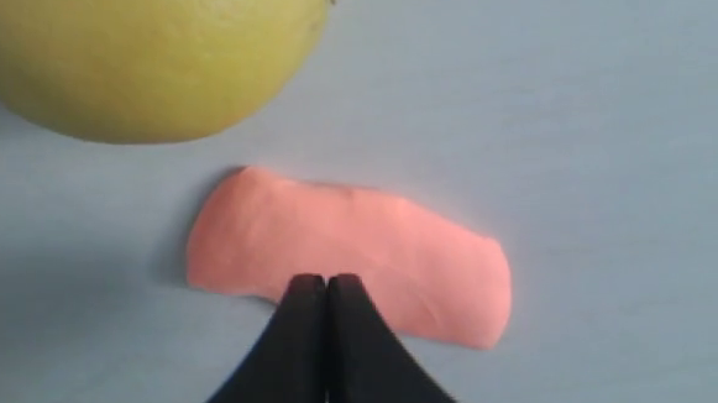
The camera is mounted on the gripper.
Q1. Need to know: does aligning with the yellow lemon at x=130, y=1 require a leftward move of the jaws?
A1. yes

